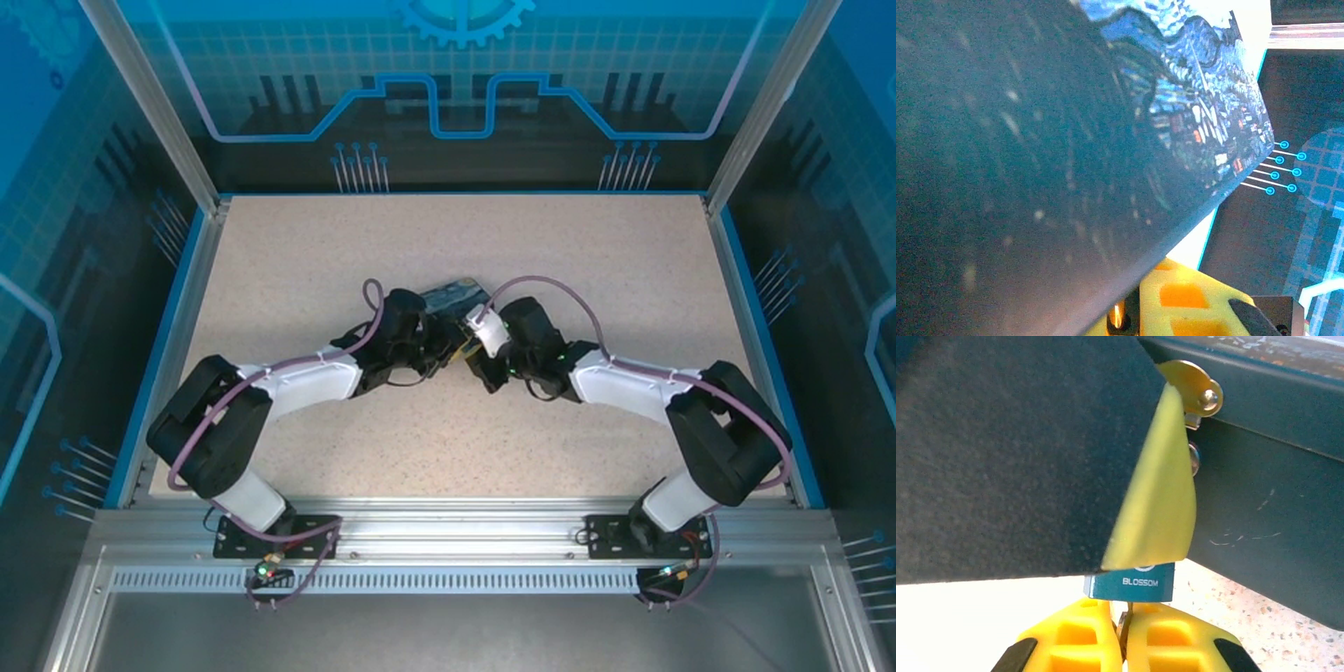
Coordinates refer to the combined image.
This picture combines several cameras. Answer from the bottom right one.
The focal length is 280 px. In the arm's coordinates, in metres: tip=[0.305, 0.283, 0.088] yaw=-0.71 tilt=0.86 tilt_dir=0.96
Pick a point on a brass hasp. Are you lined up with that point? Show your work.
Brass hasp: pixel (1194, 387)
Going straight down, the gripper lands at: (1125, 608)
Gap right in the picture ≈ 0.024 m
Gap up in the picture ≈ 0.052 m
Picture right, in the arm's axes = (cos(yaw), sin(yaw)) = (cos(-0.71), sin(-0.71)) = (0.758, -0.652)
Picture up, in the arm's axes = (-sin(yaw), cos(yaw)) = (0.652, 0.758)
Move = gap right × picture right + gap up × picture up = 0.024 × (0.758, -0.652) + 0.052 × (0.652, 0.758) = (0.052, 0.024) m
New position = tip + move = (0.305, 0.283) + (0.052, 0.024) = (0.357, 0.307) m
Length of the move = √(0.052² + 0.024²) = 0.057 m
Lined up (within 0.02 m)? 0.057 ≥ 0.02, so no
